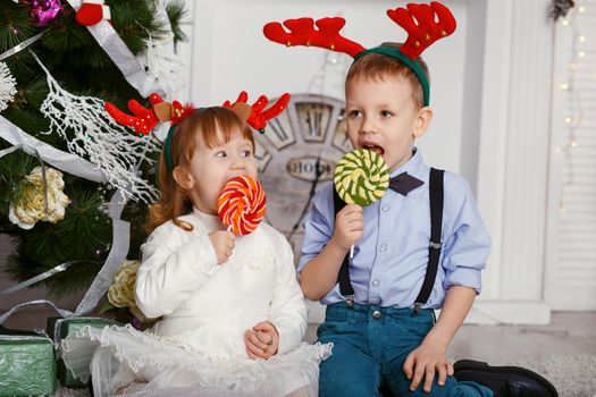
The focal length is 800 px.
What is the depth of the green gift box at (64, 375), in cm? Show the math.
Edges: (46, 324), (119, 324)
Actual size ≈ 18.5 cm
Apparent size = 119 - 46 = 73 px
Distance = focal length × actual size / apparent size = 800 × 18.5 / 73 = 202.7 cm
